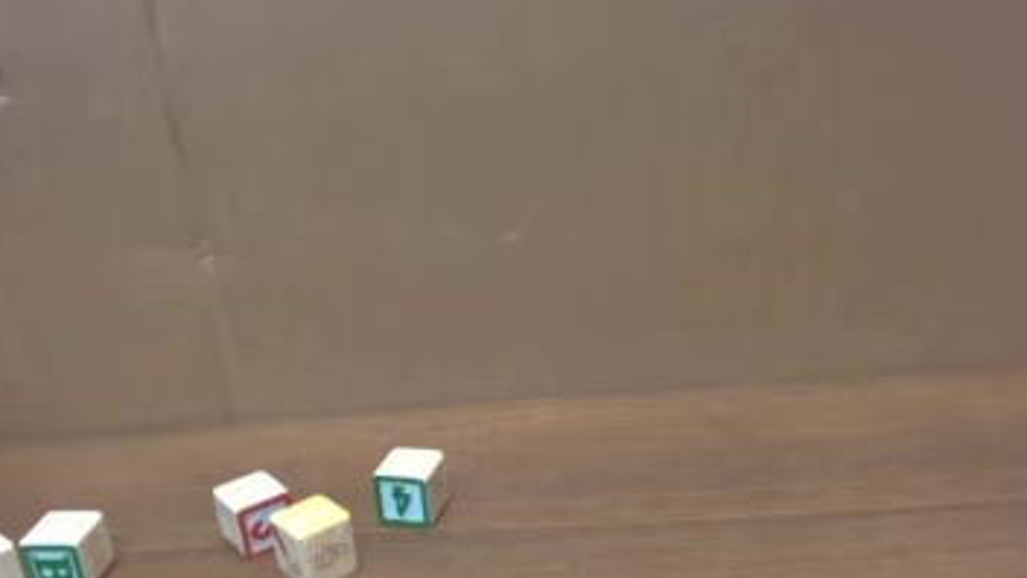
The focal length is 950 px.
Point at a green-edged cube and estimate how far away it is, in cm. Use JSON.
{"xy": [412, 474], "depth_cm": 49.0}
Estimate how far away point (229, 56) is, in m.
0.542
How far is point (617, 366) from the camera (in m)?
0.630
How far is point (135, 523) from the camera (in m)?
0.528
